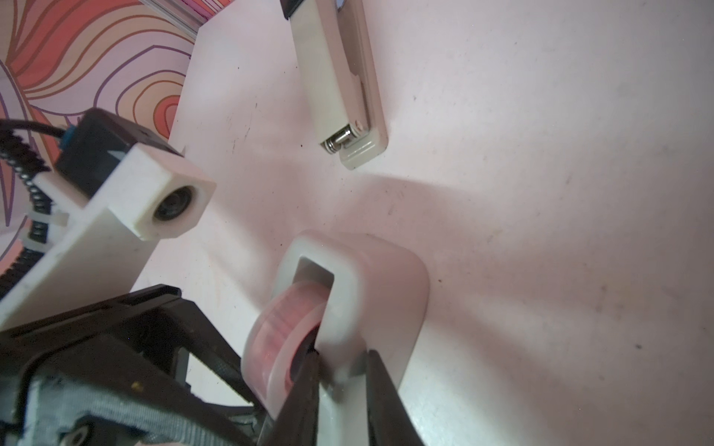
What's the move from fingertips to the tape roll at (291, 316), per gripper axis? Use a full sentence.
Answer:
Getting the fingertips onto the tape roll requires moving 2.4 cm to the left, 0.7 cm up and 1.5 cm forward.
